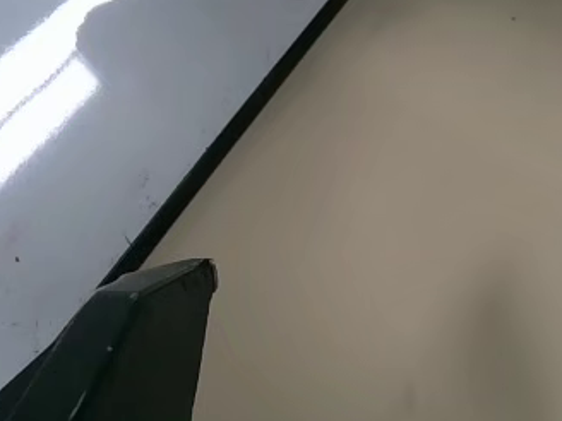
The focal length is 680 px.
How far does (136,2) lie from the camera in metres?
0.179

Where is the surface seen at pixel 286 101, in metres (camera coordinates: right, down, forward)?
(0.002, -0.032, 0.205)

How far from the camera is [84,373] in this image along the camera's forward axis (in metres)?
0.068

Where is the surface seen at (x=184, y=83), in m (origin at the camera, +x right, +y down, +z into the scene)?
(-0.024, -0.033, 0.180)

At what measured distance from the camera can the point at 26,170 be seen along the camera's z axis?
0.158m

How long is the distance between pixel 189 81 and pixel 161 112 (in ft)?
0.039

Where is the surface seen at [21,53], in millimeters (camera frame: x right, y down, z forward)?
(-58, -35, 163)

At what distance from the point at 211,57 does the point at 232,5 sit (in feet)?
0.059

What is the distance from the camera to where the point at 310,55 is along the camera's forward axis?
0.215 metres

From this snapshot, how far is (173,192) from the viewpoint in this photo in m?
0.171

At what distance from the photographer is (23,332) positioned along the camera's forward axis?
0.488 feet

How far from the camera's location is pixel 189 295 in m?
0.095

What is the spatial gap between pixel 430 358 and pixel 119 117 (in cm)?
9.3

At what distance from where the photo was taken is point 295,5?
0.666 feet

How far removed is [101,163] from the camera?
0.543ft

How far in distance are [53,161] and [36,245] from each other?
0.064ft
